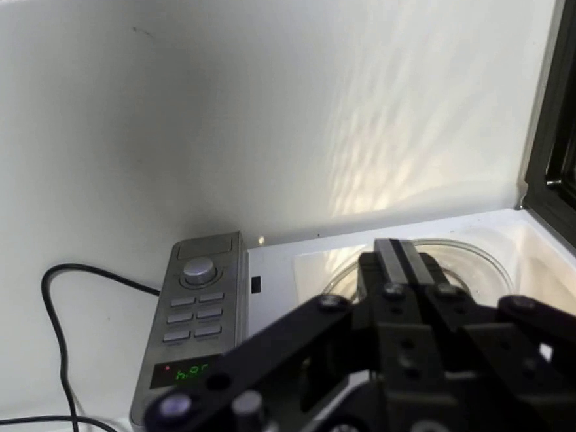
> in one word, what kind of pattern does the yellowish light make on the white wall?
streaky
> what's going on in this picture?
a black robot gripper is in front of an open microwave with a glass plate inside, seen at an angle against a white wall.
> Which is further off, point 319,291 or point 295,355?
point 319,291
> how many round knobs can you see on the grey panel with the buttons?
there's just one round knob.
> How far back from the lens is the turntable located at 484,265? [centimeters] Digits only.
54.1
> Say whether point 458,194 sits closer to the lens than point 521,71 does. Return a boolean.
False
